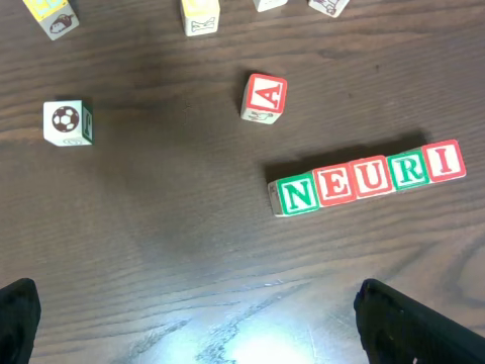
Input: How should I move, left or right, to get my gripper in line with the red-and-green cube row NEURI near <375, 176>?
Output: right
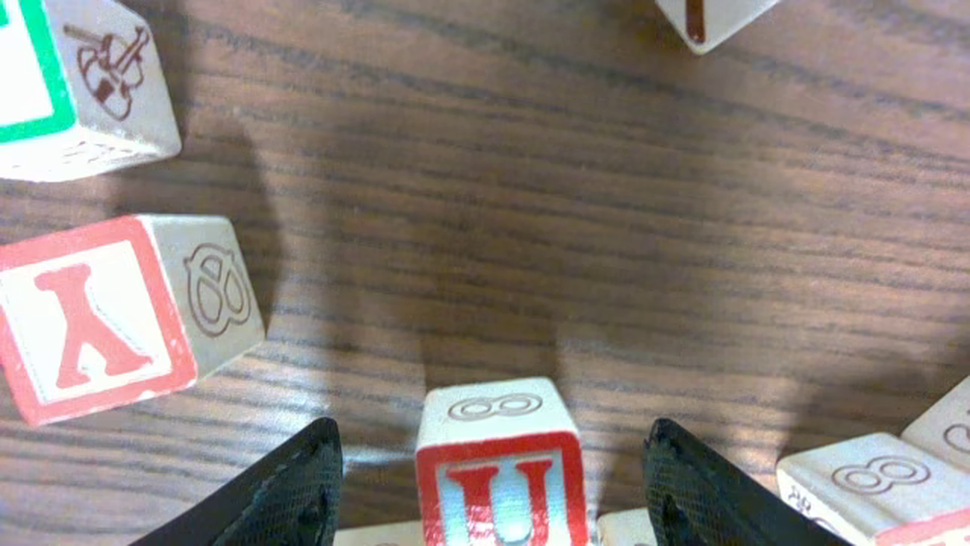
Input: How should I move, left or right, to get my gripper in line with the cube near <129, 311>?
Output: left
